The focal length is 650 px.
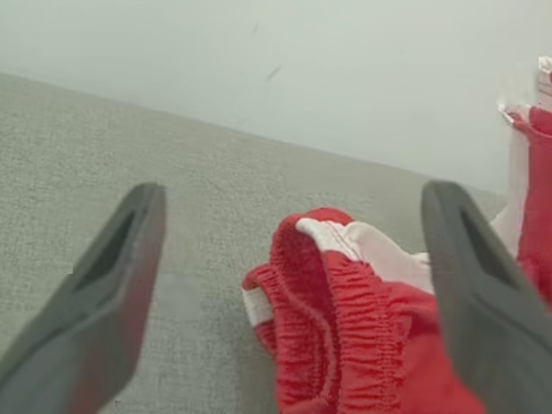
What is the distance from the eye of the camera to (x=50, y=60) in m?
0.57

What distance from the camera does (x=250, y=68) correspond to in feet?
2.02

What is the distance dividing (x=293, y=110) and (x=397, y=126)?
12.0cm

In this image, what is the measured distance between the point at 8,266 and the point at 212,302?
86 mm

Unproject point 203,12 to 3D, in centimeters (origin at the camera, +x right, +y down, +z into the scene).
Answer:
(-6.5, -17.9, 57.7)

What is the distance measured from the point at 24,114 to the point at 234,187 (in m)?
0.13

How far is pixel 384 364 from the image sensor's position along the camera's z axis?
0.21m

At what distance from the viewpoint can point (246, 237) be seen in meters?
0.34

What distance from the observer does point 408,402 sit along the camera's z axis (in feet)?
0.71

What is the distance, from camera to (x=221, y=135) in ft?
1.46

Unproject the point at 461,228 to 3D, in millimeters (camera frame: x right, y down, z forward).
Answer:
(28, 3, 96)

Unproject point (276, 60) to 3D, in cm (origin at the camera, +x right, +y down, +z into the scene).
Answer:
(0.1, -14.4, 61.7)

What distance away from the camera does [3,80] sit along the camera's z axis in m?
0.40

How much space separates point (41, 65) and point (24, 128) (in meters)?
0.24

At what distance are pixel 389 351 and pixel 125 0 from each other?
17.70 inches

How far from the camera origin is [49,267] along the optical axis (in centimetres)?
26.5

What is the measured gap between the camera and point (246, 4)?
581mm

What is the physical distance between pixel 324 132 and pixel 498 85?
19.7 centimetres
